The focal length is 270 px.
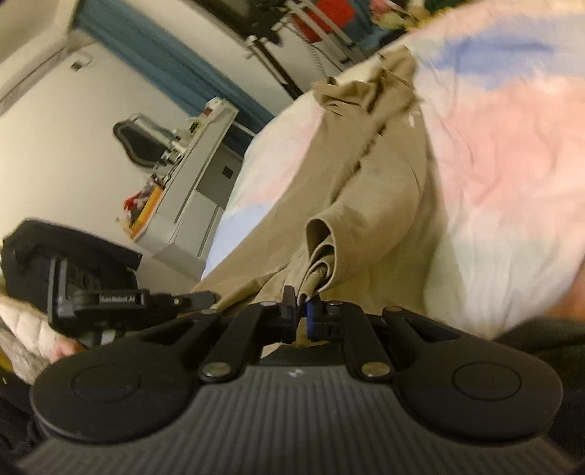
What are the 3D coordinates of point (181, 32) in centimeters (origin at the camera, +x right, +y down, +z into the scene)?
(-86.4, -145.8, 148.6)

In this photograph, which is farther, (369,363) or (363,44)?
(363,44)

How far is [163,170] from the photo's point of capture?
5.740ft

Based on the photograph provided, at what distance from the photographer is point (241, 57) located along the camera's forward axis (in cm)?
164.6

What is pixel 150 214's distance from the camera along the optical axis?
1303 mm

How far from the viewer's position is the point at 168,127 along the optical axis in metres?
1.944

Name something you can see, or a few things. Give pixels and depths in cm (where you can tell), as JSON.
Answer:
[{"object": "grey desk", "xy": [190, 190], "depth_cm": 152.2}, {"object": "duvet", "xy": [512, 154]}]

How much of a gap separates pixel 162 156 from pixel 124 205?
18.83 inches

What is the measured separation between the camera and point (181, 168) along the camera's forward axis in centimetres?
151.0

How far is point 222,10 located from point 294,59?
0.676 metres

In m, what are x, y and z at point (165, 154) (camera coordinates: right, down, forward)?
(-0.965, -0.541, 1.755)

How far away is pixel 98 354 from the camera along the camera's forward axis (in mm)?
50

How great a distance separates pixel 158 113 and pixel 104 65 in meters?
0.716

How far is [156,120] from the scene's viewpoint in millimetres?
1871

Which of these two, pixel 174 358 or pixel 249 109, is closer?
pixel 174 358

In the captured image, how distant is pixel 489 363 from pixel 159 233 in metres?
1.470

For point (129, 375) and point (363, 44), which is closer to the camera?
point (129, 375)

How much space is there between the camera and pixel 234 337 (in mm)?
71
